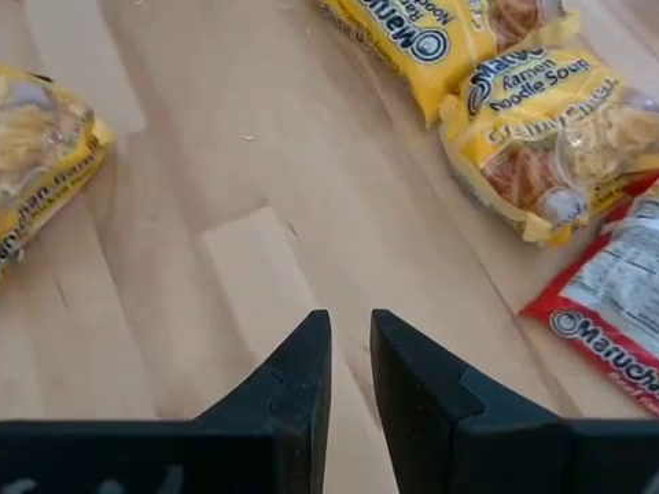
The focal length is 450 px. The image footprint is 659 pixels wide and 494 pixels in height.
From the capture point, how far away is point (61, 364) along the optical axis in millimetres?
210

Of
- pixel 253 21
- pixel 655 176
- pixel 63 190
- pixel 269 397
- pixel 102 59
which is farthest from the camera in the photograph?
pixel 253 21

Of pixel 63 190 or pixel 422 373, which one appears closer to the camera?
pixel 422 373

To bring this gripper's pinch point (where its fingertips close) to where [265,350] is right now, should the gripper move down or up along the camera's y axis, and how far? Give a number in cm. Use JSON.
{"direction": "down", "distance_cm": 3.2}

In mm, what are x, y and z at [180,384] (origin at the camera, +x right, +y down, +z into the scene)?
(-72, 66, 211)

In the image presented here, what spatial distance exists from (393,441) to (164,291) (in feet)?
0.56

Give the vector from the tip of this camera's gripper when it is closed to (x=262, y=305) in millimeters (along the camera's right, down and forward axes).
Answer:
(-41, 11, 120)

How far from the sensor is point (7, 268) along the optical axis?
22.5 centimetres

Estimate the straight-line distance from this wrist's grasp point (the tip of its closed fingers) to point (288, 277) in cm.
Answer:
13.0

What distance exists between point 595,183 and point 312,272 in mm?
151

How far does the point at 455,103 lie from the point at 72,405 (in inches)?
9.91

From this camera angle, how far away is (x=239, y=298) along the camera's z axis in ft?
0.76

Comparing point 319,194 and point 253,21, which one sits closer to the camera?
point 319,194

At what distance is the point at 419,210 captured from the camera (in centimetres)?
25.9

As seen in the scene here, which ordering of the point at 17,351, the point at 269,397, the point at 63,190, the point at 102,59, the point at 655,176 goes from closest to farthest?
1. the point at 269,397
2. the point at 17,351
3. the point at 63,190
4. the point at 655,176
5. the point at 102,59

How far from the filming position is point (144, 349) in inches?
8.51

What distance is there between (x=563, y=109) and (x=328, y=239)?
144mm

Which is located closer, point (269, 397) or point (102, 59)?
point (269, 397)

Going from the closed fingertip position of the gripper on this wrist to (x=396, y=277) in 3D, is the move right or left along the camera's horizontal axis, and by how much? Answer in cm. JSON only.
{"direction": "right", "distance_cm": 2.9}

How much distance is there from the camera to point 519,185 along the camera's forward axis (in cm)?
22.6

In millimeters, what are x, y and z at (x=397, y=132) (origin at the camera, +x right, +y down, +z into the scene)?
(42, -71, 278)

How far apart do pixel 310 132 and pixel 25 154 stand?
15.2 centimetres

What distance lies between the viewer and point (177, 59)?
0.940ft

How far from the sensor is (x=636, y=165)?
9.66 inches

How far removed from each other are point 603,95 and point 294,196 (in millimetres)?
180

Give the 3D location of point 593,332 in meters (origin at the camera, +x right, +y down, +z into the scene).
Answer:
(0.130, 0.042, 0.223)

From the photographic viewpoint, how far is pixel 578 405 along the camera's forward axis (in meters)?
0.22
